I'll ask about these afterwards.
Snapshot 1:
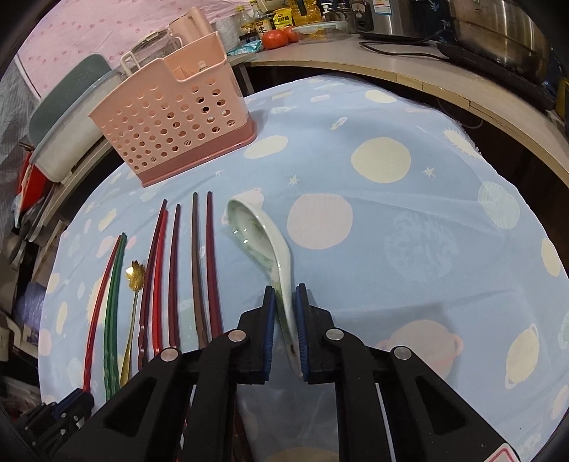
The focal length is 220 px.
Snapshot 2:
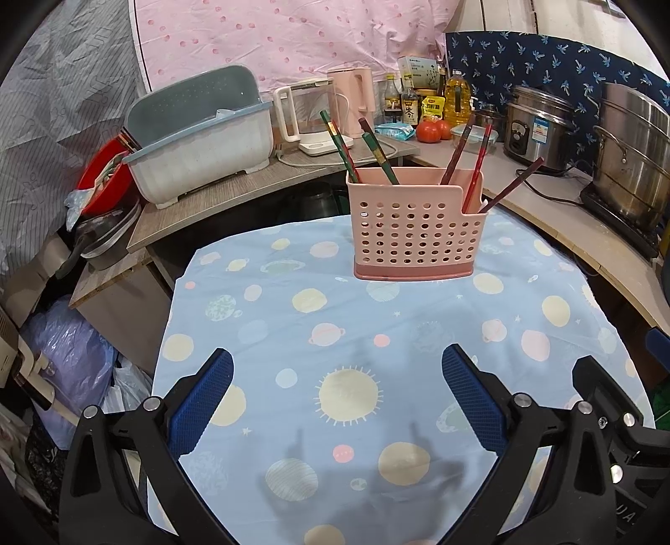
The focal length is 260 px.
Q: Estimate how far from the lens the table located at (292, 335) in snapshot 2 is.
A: 31.0 cm
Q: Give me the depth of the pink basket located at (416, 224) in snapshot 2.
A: 30.2 cm
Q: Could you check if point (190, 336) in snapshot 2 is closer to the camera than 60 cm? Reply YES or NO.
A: YES
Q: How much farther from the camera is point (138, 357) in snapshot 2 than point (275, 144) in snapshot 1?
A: 46.1 cm
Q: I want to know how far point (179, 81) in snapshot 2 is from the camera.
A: 44.8 cm
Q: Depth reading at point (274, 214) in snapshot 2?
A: 81.0 cm
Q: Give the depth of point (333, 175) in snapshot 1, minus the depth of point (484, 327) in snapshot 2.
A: -10.9 cm
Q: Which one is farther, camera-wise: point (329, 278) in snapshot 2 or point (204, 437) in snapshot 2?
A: point (329, 278) in snapshot 2
